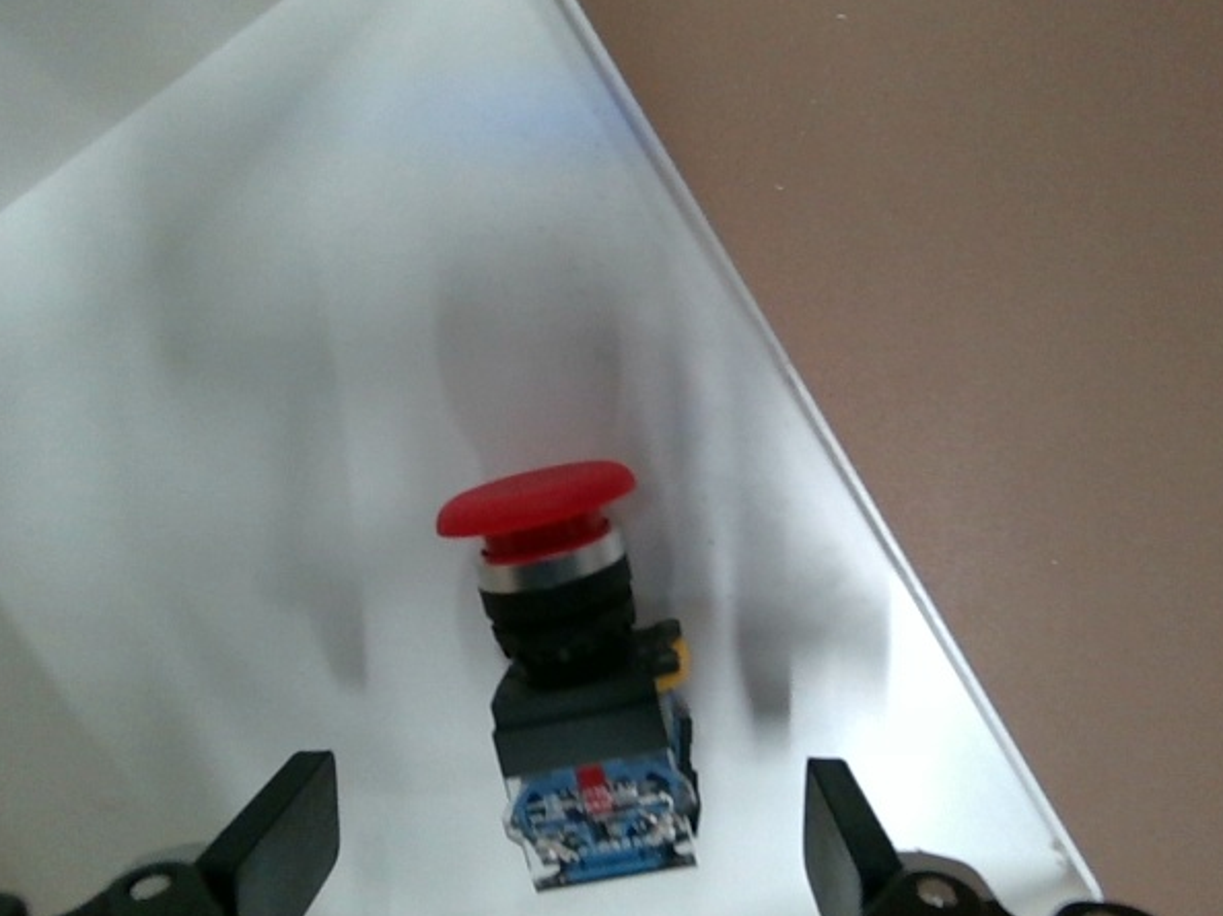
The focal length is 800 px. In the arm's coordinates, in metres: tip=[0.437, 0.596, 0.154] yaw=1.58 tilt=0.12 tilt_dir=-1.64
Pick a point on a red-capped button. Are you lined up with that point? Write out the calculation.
Red-capped button: at (565, 657)
Where the gripper would land: (578, 776)
Gap right in the picture ≈ 0.000 m
Gap up in the picture ≈ 0.029 m
Picture right, in the arm's axes = (cos(yaw), sin(yaw)) = (cos(1.58), sin(1.58)) = (-0.009, 1.000)
Picture up, in the arm's axes = (-sin(yaw), cos(yaw)) = (-1.000, -0.009)
Move = gap right × picture right + gap up × picture up = 0.000 × (-0.009, 1.000) + 0.029 × (-1.000, -0.009) = (-0.029, 0.000) m
Goal = tip + move = (0.437, 0.596) + (-0.029, 0.000) = (0.408, 0.596) m
Length of the move = √((-0.029)² + 0.000²) = 0.029 m
Lined up (within 0.02 m)? 0.029 ≥ 0.02, so no
